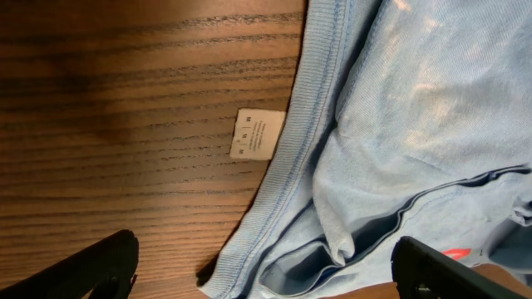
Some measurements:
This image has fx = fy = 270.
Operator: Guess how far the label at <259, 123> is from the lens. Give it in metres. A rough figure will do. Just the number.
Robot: 0.13
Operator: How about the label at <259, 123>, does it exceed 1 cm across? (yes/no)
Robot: yes
